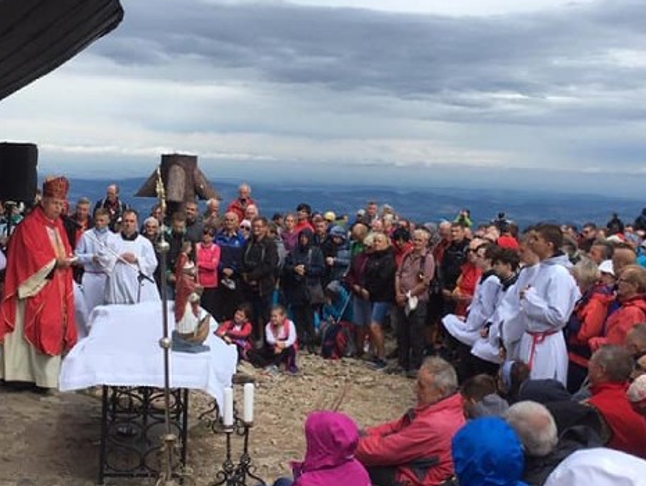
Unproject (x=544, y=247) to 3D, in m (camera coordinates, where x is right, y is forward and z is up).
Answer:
(1.80, 7.04, -0.04)

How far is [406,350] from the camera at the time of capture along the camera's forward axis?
11266 millimetres

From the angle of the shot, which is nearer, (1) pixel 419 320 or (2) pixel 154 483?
(2) pixel 154 483

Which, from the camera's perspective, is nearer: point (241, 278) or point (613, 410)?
point (613, 410)

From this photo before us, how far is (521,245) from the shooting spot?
7.28 metres

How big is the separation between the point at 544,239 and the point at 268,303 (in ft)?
17.9

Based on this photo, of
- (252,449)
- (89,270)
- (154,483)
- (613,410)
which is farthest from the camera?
(89,270)

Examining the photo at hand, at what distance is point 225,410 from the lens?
6.35 m

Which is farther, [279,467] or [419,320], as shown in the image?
[419,320]

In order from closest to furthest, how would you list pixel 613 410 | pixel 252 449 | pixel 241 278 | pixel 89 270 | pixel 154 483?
pixel 613 410, pixel 154 483, pixel 252 449, pixel 89 270, pixel 241 278

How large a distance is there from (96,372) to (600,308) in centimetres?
417

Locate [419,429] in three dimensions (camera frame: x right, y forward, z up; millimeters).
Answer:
(589, 5298, -1139)

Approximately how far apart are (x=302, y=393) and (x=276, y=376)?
2.30 ft

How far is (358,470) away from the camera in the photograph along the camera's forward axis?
15.5 ft

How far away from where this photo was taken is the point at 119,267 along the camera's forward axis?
31.3 ft

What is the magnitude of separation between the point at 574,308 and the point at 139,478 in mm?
3968

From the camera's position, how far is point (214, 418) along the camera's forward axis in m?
8.52

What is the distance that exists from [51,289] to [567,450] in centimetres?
597

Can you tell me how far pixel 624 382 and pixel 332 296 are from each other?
7392 millimetres

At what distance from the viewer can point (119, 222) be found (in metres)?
10.5

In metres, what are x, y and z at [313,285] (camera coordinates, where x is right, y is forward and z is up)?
(-0.12, 11.98, -0.58)

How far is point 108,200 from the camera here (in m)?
13.4

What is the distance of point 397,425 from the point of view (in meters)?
5.62
